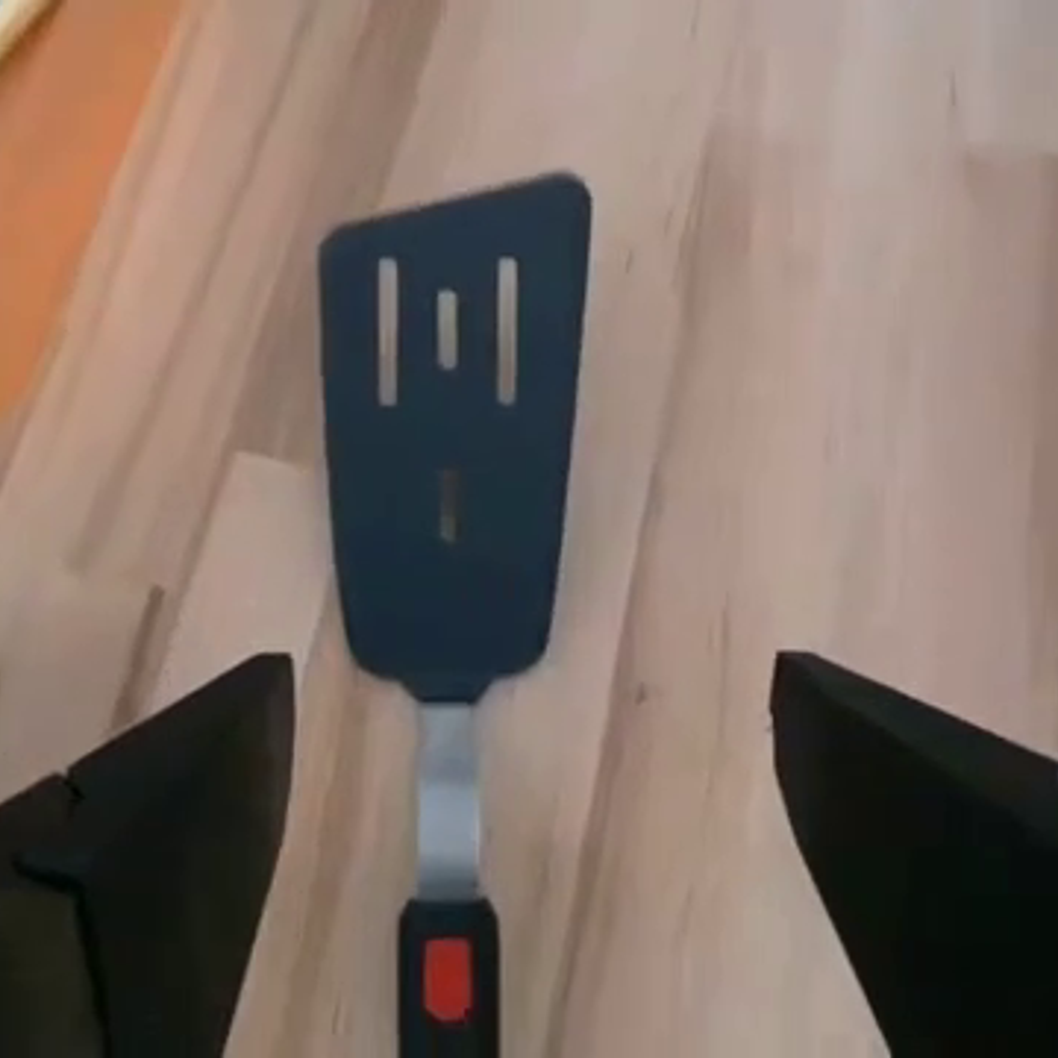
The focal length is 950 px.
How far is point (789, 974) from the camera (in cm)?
26.7
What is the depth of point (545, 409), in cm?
29.3
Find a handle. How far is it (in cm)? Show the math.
Location: (448, 927)
Edge pixels: (401, 978), (498, 978)
Size in pixels = 498 - 401 = 97 px
Actual size ≈ 2.5 cm
Distance = focal length × actual size / size in pixels = 950 × 2.5 / 97 = 24.5 cm
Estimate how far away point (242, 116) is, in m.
0.351
